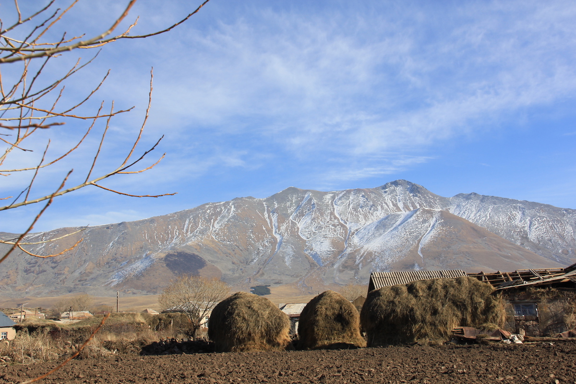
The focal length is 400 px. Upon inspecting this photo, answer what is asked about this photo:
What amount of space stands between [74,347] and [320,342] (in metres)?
13.1

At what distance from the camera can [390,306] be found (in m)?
18.0

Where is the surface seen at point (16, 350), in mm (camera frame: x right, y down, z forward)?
(-12509, 7298, 18172)

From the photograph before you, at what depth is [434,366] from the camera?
1051 cm

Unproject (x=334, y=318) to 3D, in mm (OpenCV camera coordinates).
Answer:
(2305, 6318, 19656)

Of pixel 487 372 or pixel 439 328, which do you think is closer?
pixel 487 372

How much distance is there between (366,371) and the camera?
34.0ft

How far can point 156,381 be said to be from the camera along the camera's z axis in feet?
33.9

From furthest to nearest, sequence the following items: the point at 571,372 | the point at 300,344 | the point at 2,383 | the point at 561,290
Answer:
1. the point at 300,344
2. the point at 561,290
3. the point at 2,383
4. the point at 571,372

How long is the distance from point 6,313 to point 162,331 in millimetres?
38233

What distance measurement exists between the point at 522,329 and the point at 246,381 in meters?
12.3

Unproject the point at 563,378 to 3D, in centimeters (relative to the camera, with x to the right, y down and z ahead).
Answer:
(567, 385, 813)

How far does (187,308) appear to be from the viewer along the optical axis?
111 ft

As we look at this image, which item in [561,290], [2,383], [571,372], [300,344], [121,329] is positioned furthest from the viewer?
[121,329]

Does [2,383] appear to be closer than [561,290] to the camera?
Yes

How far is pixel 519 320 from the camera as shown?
645 inches

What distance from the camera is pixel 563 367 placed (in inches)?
363

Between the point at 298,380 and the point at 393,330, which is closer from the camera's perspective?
the point at 298,380

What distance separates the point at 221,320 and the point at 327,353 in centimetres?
627

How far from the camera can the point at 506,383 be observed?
809 centimetres

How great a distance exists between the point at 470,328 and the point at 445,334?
3.41 feet

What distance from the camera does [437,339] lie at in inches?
647

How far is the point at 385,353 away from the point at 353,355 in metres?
1.20
